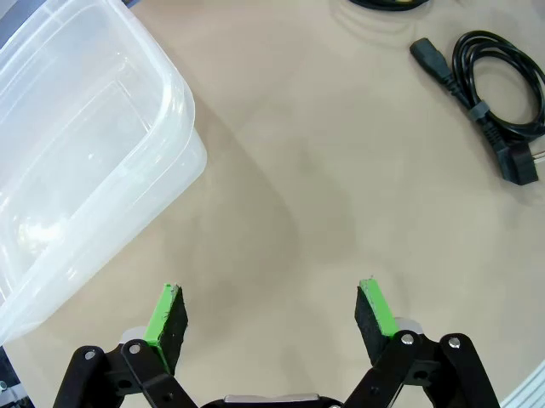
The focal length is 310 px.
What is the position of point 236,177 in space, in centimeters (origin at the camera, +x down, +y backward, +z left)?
(-2.7, -25.4, 2.9)

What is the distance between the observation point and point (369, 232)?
23.7 cm

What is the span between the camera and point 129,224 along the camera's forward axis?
0.209 m

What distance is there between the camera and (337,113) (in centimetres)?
25.0

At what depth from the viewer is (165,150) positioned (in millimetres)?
150

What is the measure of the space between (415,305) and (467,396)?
0.172m

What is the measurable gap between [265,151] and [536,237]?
0.273 m

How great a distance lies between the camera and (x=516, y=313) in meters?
0.212

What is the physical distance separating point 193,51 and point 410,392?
379 millimetres

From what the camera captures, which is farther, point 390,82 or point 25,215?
point 25,215

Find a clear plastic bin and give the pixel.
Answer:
[77,162]

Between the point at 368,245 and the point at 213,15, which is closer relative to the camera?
the point at 368,245

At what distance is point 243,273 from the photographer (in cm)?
24.5

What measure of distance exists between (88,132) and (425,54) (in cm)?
33.3

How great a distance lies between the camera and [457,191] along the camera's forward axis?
0.760ft

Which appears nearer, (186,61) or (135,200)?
(135,200)

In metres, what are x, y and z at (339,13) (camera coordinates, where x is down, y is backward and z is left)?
(-0.198, -0.261, -0.069)

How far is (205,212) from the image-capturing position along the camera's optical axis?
10.00 inches
